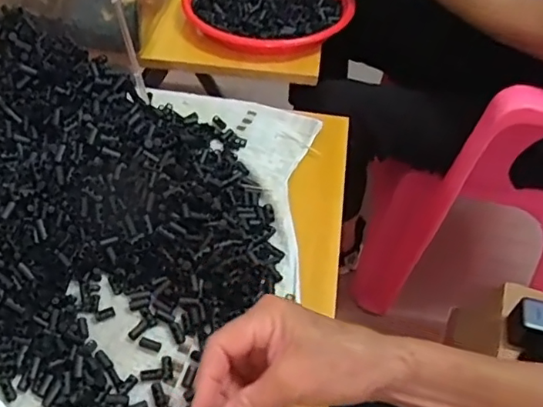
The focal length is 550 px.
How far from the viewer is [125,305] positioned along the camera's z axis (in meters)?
0.468

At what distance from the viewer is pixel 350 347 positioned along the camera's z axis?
33.7 centimetres

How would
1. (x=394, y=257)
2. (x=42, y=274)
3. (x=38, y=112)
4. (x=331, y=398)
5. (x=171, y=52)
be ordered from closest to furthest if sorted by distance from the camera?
1. (x=331, y=398)
2. (x=42, y=274)
3. (x=38, y=112)
4. (x=171, y=52)
5. (x=394, y=257)

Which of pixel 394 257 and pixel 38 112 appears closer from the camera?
pixel 38 112

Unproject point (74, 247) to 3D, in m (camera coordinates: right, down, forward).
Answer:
(-0.179, 0.039, 0.475)

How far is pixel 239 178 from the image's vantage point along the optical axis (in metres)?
0.582

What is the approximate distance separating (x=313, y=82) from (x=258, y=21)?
0.416 ft

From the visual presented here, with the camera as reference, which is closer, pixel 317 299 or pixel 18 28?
pixel 18 28

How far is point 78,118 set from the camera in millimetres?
542

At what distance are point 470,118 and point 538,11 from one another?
5.63 inches

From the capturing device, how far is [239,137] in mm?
638

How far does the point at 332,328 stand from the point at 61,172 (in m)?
0.288

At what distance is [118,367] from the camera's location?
0.432 metres

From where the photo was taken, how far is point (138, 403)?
407 mm

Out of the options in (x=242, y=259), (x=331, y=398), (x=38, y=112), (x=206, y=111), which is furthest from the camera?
(x=206, y=111)

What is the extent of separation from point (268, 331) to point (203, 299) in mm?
145

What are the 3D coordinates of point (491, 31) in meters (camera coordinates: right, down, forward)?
(0.274, -0.216, 0.772)

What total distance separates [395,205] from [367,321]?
0.274 meters

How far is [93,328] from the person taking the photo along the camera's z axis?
0.449 meters

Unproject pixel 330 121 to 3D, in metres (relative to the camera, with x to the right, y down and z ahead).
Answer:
(0.067, -0.098, 0.689)

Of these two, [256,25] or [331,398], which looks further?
[256,25]

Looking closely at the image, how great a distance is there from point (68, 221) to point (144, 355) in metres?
0.140

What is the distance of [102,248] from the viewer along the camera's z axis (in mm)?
481
